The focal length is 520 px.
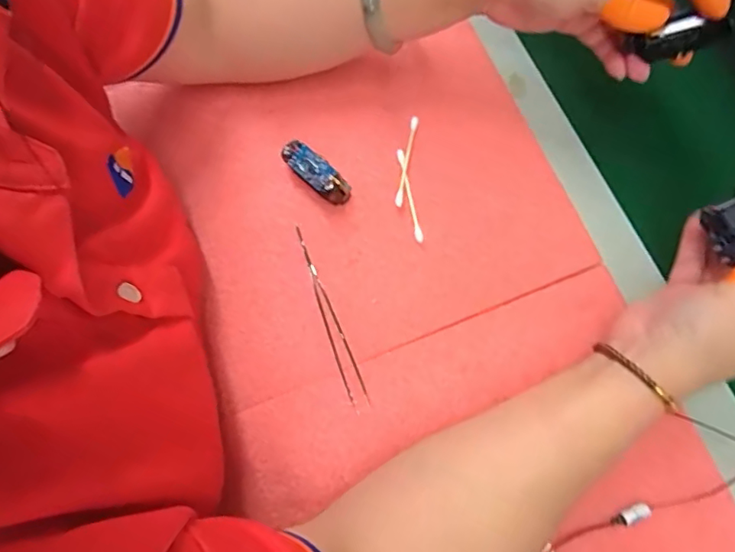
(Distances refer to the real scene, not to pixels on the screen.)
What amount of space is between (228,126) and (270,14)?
0.09 m

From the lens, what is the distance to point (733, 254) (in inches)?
11.29

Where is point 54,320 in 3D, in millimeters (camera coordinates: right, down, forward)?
(-126, 18, 209)

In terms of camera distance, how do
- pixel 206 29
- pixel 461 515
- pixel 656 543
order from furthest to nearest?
pixel 206 29 > pixel 656 543 > pixel 461 515

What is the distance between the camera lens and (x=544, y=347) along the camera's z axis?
333 mm

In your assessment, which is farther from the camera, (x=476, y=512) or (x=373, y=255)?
(x=373, y=255)

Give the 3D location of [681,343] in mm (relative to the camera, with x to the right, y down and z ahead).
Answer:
(161, 35, 266)

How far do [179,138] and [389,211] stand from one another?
16.9cm

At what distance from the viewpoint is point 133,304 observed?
256mm

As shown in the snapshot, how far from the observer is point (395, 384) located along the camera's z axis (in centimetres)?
33.5

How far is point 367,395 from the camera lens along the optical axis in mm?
335

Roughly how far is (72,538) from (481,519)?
17.7cm

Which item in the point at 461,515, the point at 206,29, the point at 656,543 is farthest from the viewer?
the point at 206,29

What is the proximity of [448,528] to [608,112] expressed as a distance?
1.198 feet

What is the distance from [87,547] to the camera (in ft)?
0.54

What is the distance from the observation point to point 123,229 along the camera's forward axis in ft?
0.89

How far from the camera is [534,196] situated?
36.2cm

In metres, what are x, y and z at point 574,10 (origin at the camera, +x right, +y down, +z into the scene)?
(0.119, -0.153, 0.298)

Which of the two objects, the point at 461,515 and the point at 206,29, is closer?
the point at 461,515

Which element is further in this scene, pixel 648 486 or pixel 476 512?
pixel 648 486

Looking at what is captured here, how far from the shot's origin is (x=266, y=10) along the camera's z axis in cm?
34.5

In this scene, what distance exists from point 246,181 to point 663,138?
340mm

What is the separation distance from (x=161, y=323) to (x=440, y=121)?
23.8 centimetres
